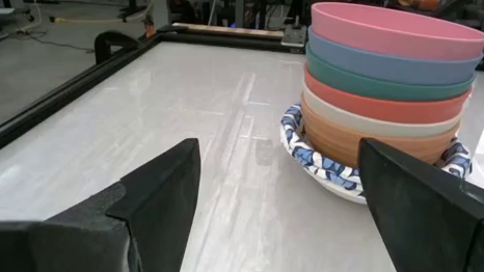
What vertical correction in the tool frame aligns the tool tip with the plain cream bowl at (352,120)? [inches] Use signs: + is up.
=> -2.4
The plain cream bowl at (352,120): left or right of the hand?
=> right
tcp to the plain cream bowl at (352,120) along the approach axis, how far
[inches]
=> 6.4
